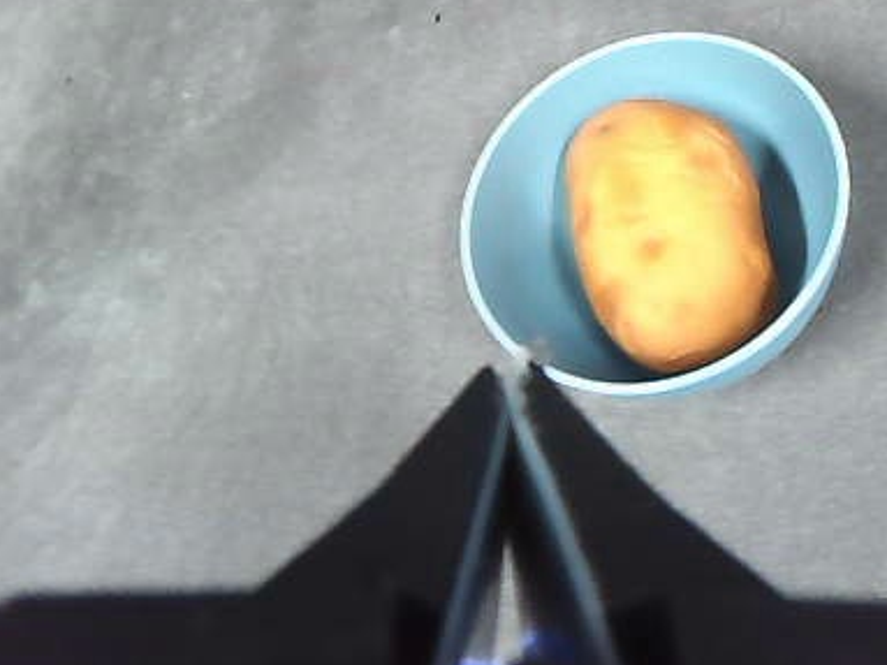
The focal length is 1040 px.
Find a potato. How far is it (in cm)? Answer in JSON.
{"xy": [663, 186], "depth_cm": 30.6}
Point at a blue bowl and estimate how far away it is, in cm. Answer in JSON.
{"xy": [524, 283], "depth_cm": 34.0}
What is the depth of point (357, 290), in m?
0.41
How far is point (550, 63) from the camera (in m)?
0.42
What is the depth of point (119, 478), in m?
0.41
